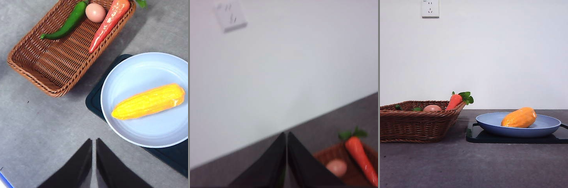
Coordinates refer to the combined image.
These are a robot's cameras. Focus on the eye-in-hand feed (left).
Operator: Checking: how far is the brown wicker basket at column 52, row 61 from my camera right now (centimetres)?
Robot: Roughly 47.4cm from the viewpoint.
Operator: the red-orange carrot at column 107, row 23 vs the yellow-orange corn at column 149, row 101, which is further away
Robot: Probably the red-orange carrot.
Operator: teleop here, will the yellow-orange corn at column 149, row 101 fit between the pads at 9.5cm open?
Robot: Yep
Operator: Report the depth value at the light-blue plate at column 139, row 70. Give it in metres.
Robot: Close to 0.411m.
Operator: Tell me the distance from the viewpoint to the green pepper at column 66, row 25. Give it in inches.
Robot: Close to 19.0in.
